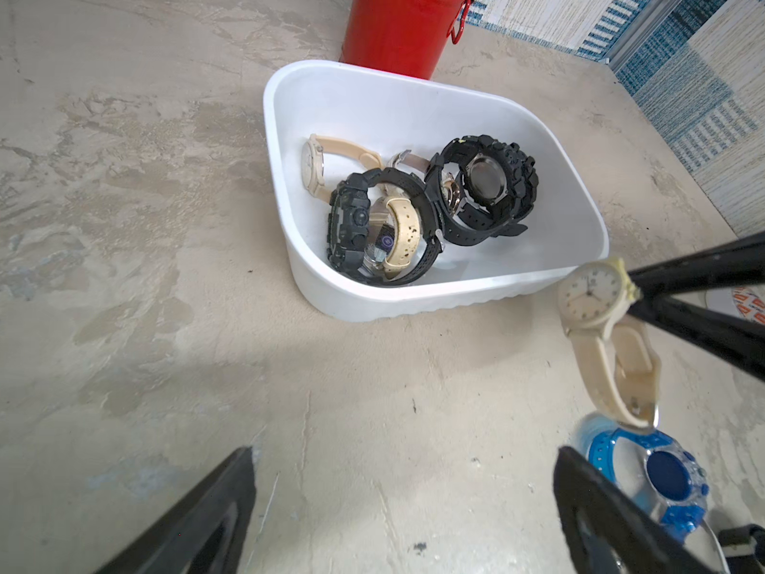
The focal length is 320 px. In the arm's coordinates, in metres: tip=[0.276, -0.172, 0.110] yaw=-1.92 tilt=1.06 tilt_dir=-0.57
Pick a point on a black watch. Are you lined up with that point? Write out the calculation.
Black watch: pixel (350, 214)
Spot straight below the gripper: (341, 473)
Offset right in the picture ~ -0.018 m (measured parallel to the ground, though from here the point appears right of the landing spot)
Offset up in the picture ~ 0.117 m
Picture right, in the arm's axes = (cos(yaw), sin(yaw)) = (cos(-1.92), sin(-1.92)) = (-0.342, -0.940)
Picture up, in the arm's axes = (-sin(yaw), cos(yaw)) = (0.940, -0.342)
Move = offset right * picture right + offset up * picture up = -0.018 * (-0.342, -0.940) + 0.117 * (0.940, -0.342) = (0.116, -0.023) m
New position = tip + move = (0.276, -0.172) + (0.116, -0.023) = (0.392, -0.195) m
Length of the move = sqrt(0.116**2 + (-0.023)**2) = 0.118 m
Lined up (within 0.02 m)? 0.118 >= 0.02, so no
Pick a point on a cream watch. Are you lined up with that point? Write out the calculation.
Cream watch: pixel (598, 292)
Spot straight below the gripper: (341, 473)
Offset right in the picture ~ 0.089 m
Offset up in the picture ~ 0.064 m
Picture right, in the arm's axes = (cos(yaw), sin(yaw)) = (cos(-1.92), sin(-1.92)) = (-0.342, -0.940)
Picture up, in the arm's axes = (-sin(yaw), cos(yaw)) = (0.940, -0.342)
Move = offset right * picture right + offset up * picture up = 0.089 * (-0.342, -0.940) + 0.064 * (0.940, -0.342) = (0.030, -0.106) m
New position = tip + move = (0.276, -0.172) + (0.030, -0.106) = (0.306, -0.278) m
Length of the move = sqrt(0.030**2 + (-0.106)**2) = 0.110 m
Lined up (within 0.02 m)? 0.110 >= 0.02, so no
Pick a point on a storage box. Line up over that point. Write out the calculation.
Storage box: pixel (391, 112)
Spot straight below the gripper: (341, 473)
Offset right in the picture ~ 0.006 m
Offset up in the picture ~ 0.224 m
Picture right, in the arm's axes = (cos(yaw), sin(yaw)) = (cos(-1.92), sin(-1.92)) = (-0.342, -0.940)
Picture up, in the arm's axes = (-sin(yaw), cos(yaw)) = (0.940, -0.342)
Move = offset right * picture right + offset up * picture up = 0.006 * (-0.342, -0.940) + 0.224 * (0.940, -0.342) = (0.209, -0.082) m
New position = tip + move = (0.276, -0.172) + (0.209, -0.082) = (0.485, -0.254) m
Length of the move = sqrt(0.209**2 + (-0.082)**2) = 0.225 m
Lined up before moving (within 0.02 m)? 0.225 >= 0.02, so no
